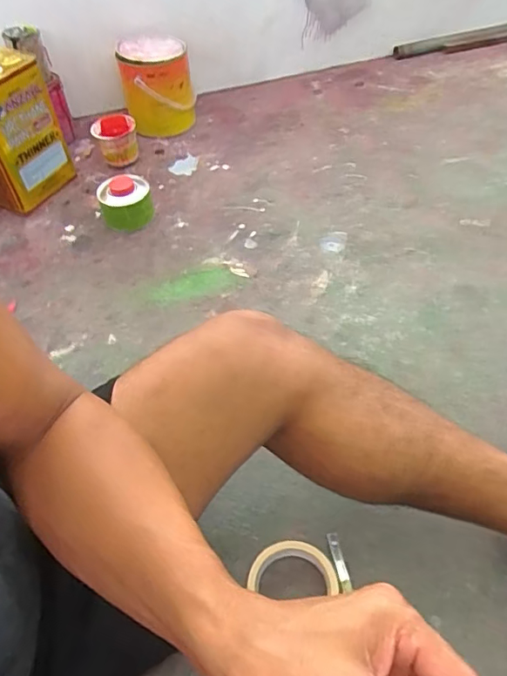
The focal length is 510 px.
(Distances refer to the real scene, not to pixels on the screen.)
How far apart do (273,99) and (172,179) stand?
39.9 centimetres

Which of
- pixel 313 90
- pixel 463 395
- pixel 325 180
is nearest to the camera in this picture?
pixel 463 395

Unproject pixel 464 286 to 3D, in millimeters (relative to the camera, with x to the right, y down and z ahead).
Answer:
(346, -85, 843)

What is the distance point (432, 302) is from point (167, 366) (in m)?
0.517

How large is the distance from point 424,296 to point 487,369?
0.158m

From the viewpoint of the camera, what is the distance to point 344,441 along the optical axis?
488 millimetres

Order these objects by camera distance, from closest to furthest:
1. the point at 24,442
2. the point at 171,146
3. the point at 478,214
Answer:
1. the point at 24,442
2. the point at 478,214
3. the point at 171,146

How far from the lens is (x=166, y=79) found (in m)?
1.116

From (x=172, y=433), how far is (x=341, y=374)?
177 mm

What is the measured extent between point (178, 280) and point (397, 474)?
1.780ft

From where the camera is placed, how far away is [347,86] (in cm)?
130.7

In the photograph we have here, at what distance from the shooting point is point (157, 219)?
1013 millimetres

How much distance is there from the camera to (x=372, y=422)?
495 millimetres

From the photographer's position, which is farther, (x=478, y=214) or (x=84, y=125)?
(x=84, y=125)

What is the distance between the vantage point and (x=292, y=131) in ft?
3.898

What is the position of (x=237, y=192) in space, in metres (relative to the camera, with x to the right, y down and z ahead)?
(-0.033, -0.300, 1.066)

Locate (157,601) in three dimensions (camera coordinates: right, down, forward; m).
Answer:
(-0.052, 0.141, 0.276)

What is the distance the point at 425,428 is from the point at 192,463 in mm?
232

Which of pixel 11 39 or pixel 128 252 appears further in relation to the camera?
pixel 11 39

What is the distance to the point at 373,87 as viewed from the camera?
4.266 feet

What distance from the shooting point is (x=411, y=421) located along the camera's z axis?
1.675ft

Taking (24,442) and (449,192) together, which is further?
(449,192)

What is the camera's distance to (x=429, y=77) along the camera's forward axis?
1288mm
